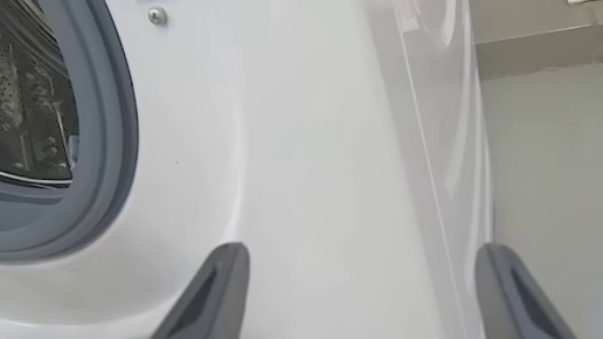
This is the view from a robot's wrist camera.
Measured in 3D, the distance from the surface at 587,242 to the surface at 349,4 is 532 mm.
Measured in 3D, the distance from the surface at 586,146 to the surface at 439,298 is 560 mm.
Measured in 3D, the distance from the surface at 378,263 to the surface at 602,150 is 579 mm.
